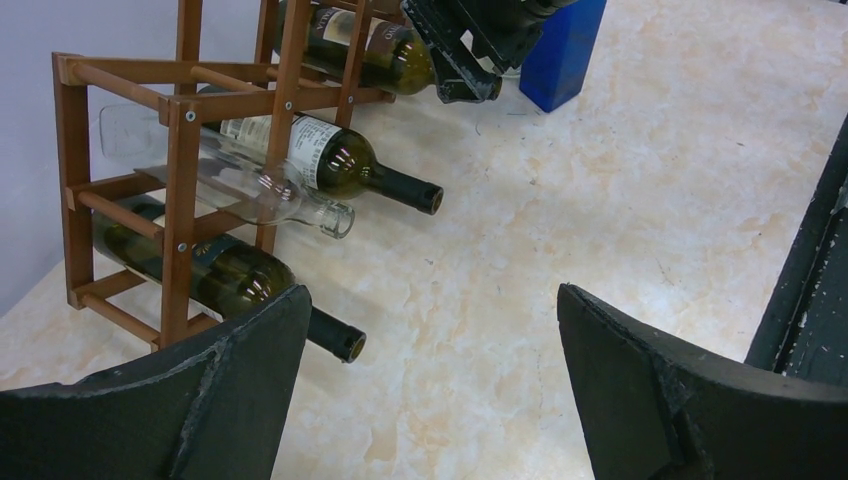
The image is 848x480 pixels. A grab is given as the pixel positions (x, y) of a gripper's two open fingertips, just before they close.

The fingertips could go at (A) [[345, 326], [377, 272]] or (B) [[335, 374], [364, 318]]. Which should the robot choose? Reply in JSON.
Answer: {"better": "B", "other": "finger_hits_object"}

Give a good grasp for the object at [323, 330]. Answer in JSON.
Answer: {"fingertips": [[329, 367], [356, 318]]}

